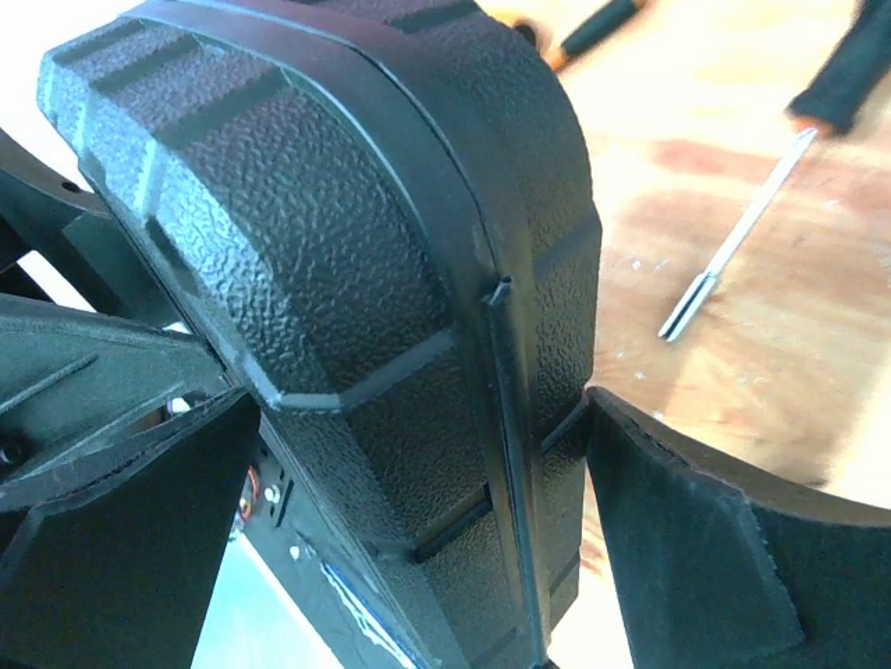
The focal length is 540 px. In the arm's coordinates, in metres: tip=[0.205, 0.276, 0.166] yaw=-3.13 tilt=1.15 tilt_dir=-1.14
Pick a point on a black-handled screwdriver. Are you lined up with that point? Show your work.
Black-handled screwdriver: at (824, 110)
Spot straight below the gripper: (643, 399)
Error right in the image: about 0.083 m
Error up in the image: about 0.110 m
Image right, in the arm's axes = (cos(yaw), sin(yaw)) = (cos(-3.13), sin(-3.13)) = (-1.000, -0.012)
Image up, in the arm's axes = (-sin(yaw), cos(yaw)) = (0.012, -1.000)
Move = error right * image right + error up * image up = 0.083 * (-1.000, -0.012) + 0.110 * (0.012, -1.000) = (-0.082, -0.111) m
Target = tip + move = (0.205, 0.276) + (-0.082, -0.111) = (0.123, 0.165) m
Length of the move = sqrt((-0.082)^2 + (-0.111)^2) = 0.138 m
Lined up (within 0.02 m)? 0.138 >= 0.02, so no
